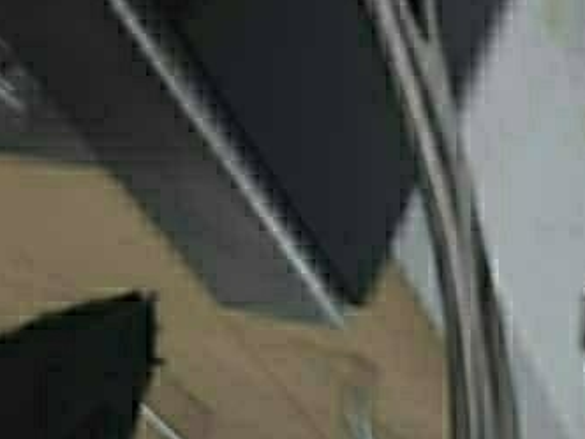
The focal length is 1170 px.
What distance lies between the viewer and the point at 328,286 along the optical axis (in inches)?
12.30

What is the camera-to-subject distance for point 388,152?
1.115 feet

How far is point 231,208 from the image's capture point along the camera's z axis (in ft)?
0.966

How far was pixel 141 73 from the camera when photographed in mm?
272

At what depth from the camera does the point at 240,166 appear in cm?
28.1

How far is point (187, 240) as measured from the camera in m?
0.319
